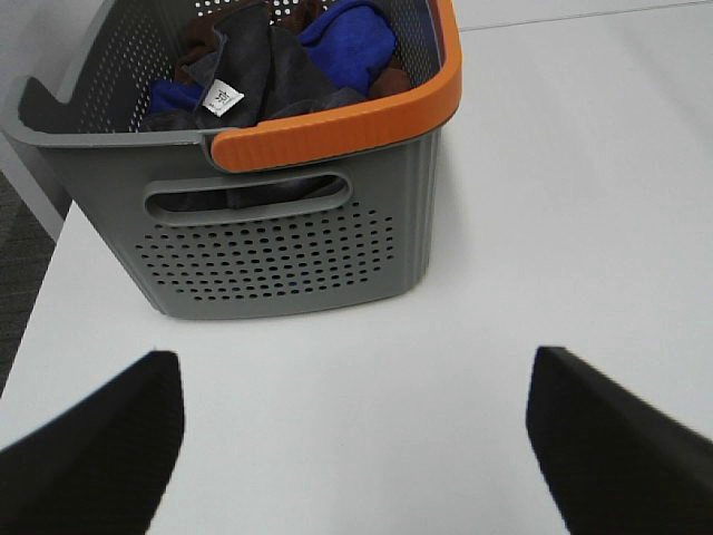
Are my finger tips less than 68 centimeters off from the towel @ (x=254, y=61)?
Yep.
